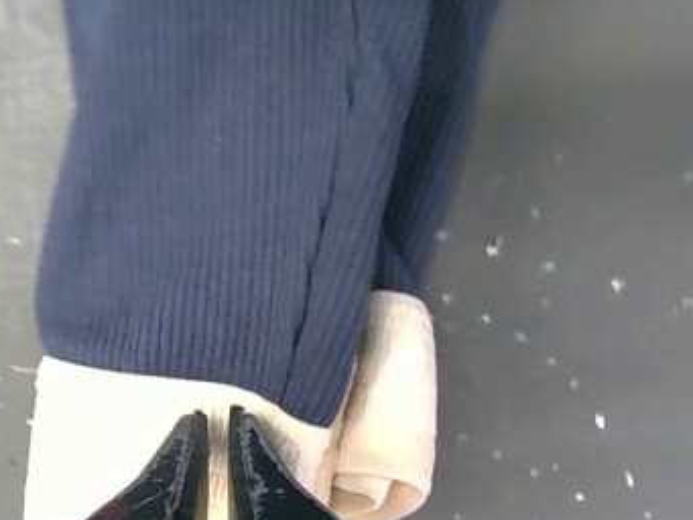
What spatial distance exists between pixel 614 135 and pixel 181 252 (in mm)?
91

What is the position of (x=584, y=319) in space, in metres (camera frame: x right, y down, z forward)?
(0.050, 0.013, 0.178)

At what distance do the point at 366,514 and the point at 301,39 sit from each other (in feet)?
0.297

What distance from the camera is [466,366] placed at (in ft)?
0.586

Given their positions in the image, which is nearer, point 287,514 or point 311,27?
point 287,514

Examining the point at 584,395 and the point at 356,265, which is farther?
the point at 584,395

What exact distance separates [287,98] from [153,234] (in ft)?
0.114

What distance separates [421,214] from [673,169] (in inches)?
2.06

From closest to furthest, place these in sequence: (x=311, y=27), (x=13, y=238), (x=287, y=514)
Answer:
(x=287, y=514) < (x=311, y=27) < (x=13, y=238)

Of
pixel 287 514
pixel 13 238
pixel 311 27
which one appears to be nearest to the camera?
pixel 287 514

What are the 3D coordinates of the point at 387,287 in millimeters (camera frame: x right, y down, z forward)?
(7, 5, 157)

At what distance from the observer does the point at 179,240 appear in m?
0.146

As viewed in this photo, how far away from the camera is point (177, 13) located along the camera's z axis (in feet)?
0.468

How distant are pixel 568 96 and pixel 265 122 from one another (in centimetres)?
6.4

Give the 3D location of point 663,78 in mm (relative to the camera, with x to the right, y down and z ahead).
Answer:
(62, -35, 169)

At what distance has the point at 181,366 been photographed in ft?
0.473

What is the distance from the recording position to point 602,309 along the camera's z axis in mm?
177

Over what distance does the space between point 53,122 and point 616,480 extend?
0.147 metres

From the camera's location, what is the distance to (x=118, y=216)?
148 mm

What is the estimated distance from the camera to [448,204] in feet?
0.557

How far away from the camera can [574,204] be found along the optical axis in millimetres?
173

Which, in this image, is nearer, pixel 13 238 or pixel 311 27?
pixel 311 27

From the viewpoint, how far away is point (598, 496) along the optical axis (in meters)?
0.186
